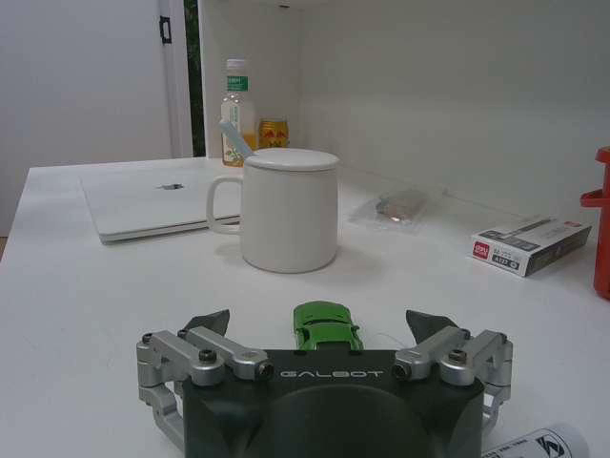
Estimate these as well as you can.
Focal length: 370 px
- distance between the white mug at <288, 209> and the spot at <330, 101>: 0.581 m
- camera-to-white mug at <288, 209> distance: 0.307 m
- distance from camera to the spot at <147, 227>: 0.391 m
- line length the spot at <376, 125> to the spot at <290, 292>: 0.506 m
- the spot at <376, 320> depth: 0.264 m
- farther target (the spot at <330, 101>, the spot at <290, 292>): the spot at <330, 101>
- depth at the spot at <376, 125>: 0.710 m
- depth separation the spot at <83, 258> to the spot at <118, 154>: 1.727 m
